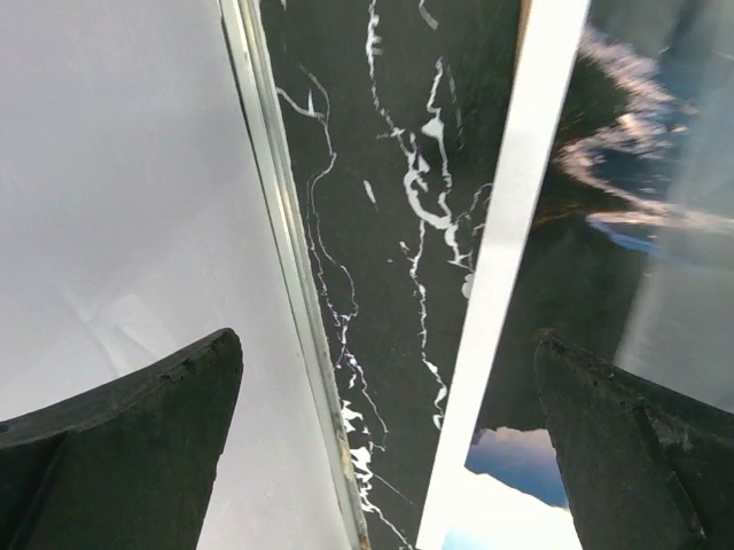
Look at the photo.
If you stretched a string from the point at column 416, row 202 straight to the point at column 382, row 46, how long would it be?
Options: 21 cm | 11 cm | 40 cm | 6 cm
6 cm
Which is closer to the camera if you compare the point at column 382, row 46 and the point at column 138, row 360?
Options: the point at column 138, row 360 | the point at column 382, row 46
the point at column 382, row 46
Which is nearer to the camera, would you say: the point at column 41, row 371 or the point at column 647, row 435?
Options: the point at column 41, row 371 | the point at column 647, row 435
the point at column 647, row 435
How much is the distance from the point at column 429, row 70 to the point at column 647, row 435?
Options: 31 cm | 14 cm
14 cm
